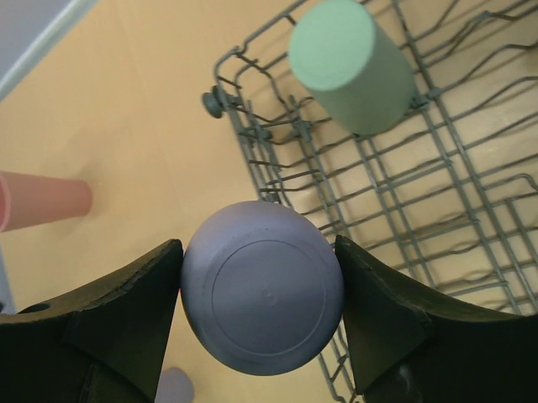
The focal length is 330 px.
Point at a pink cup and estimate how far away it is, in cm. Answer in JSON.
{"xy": [32, 199], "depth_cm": 45.7}
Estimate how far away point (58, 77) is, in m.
0.573
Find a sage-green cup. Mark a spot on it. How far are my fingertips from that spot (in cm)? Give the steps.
Where the fingertips would meet: pixel (259, 246), depth ~ 14.9 cm
Sage-green cup: pixel (345, 59), depth ~ 21.2 cm
Forward = object depth - fingertip depth = 21.2 - 14.9 = 6.3 cm
Right of the fingertips ~ 5.3 cm
Down from the fingertips ~ -11.2 cm
Total distance = sqrt(forward**2 + right**2 + down**2) = sqrt(6.3**2 + 5.3**2 + (-11.2)**2) = 13.9 cm
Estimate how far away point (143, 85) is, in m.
0.482
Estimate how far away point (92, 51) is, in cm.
53.0
